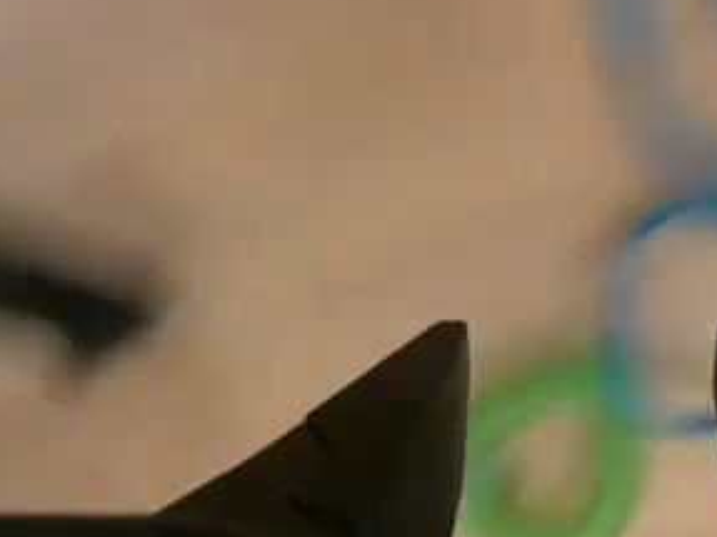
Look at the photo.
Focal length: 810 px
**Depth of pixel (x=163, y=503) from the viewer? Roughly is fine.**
~8 inches

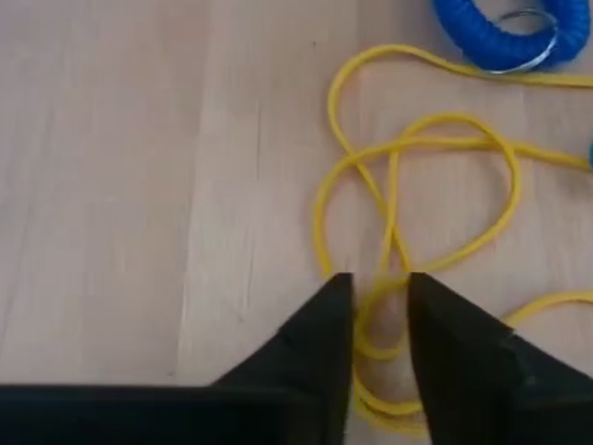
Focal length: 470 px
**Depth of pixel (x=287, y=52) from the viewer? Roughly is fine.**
~6 inches

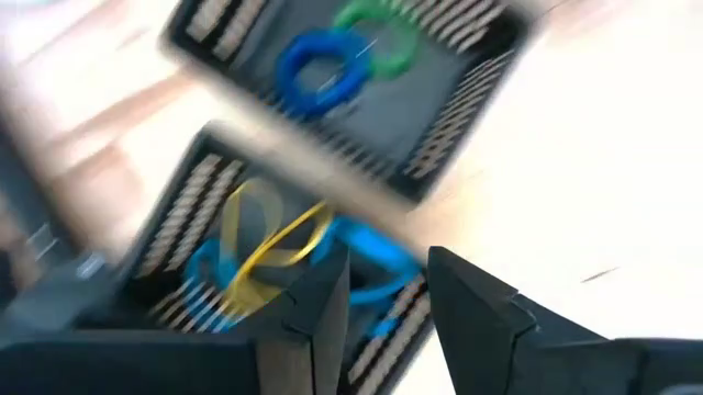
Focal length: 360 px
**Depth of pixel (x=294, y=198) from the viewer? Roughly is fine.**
~9 inches

